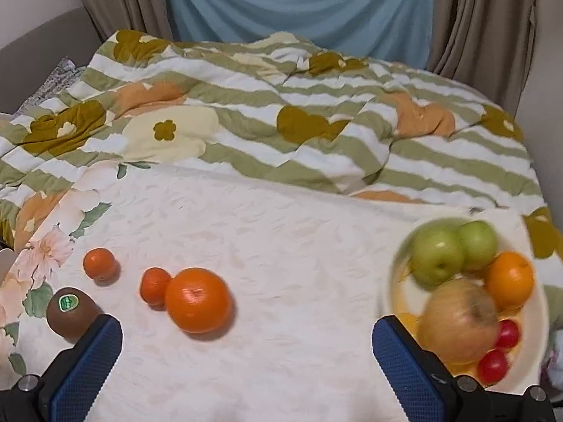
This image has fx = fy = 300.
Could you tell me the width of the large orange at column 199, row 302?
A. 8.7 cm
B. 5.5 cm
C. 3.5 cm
B.
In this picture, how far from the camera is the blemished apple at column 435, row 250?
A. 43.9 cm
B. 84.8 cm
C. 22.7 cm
C.
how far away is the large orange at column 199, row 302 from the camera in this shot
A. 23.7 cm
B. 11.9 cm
A.
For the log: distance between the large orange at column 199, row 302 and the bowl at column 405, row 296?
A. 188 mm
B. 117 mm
A.
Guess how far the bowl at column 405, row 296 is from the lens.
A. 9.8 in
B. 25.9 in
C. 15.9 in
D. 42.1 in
A.
